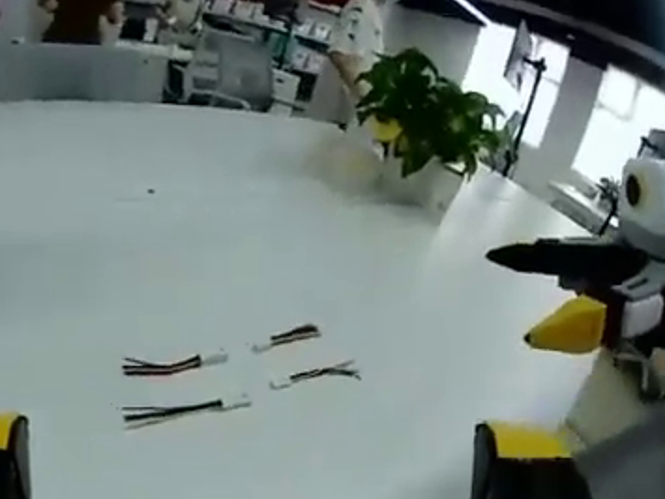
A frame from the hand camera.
<question>Checking: how far is the white table located at (38, 226) from my camera right now?</question>
<answer>37.6 cm</answer>
<question>Is the point at (437, 483) or is the point at (141, 301) the farther one from the camera?</question>
<answer>The point at (141, 301)</answer>
<question>Taking depth into account, what's the distance between the point at (51, 36) and the point at (386, 154)?</question>
<answer>221.7 cm</answer>
<question>Could you estimate how far the point at (51, 36) is from the camera?</question>
<answer>166.7 cm</answer>
<question>Is the point at (167, 205) nearer the camera than the point at (90, 278), or is it the reverse?</question>
<answer>The point at (90, 278)</answer>
<question>How far does the point at (443, 308) lie from the point of view of this shot?</question>
<answer>53.5 cm</answer>
<question>Where along the depth axis is the point at (386, 154), counting from the camera?</question>
<answer>84.6 cm</answer>
